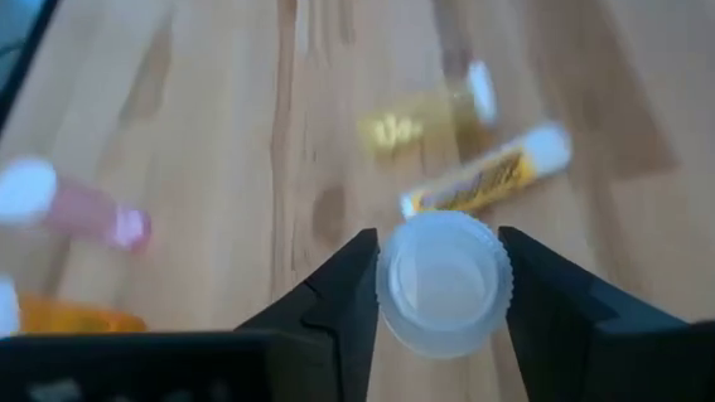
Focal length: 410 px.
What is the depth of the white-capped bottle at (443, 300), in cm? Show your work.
True size ≈ 3.2 cm
Edge pixels: (443, 211), (443, 358)
Size in the image = 358 − 211 = 147 px
Depth = focal length × true size ÷ size in the image = 410 × 3.2 ÷ 147 = 8.9 cm
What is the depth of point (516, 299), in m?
0.088
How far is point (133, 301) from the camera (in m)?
0.200
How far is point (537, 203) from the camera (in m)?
0.173
